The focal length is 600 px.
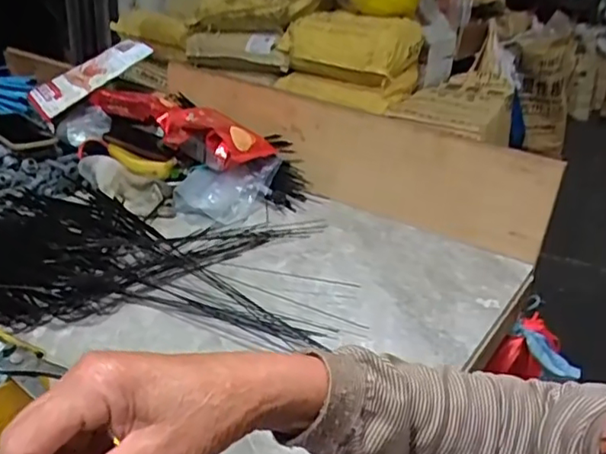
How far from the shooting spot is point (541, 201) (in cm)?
78.8

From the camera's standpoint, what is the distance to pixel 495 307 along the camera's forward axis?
27.92 inches

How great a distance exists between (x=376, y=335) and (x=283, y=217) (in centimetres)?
27.9

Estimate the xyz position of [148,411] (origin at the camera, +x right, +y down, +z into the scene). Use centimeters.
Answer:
(-7.2, 8.7, 27.7)

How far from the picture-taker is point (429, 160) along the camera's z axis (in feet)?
2.72

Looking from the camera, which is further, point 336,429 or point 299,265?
point 299,265

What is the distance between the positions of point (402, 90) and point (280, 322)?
135.8 centimetres

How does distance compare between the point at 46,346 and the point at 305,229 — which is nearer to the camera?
the point at 46,346

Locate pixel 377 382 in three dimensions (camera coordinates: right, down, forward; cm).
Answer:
(4.2, 8.9, 34.5)

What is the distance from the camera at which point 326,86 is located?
75.38 inches

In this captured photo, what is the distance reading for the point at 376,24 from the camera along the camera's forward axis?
1.76 m

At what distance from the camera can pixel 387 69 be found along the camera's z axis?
5.889 feet

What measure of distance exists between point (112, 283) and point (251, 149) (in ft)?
1.10

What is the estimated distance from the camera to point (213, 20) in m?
1.96

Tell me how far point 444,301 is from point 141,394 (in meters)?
0.51

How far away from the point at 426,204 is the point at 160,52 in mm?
1503

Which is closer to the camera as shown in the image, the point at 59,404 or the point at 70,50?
the point at 59,404

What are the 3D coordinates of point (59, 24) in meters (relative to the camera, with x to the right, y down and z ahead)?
(-0.976, -0.810, 2.349)

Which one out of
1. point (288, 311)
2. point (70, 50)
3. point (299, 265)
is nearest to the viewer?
point (288, 311)

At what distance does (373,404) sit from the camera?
34.0 cm

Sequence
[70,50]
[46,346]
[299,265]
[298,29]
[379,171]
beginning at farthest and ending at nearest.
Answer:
[70,50]
[298,29]
[379,171]
[299,265]
[46,346]

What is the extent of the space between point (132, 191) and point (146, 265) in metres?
0.23

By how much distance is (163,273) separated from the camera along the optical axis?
0.67 m
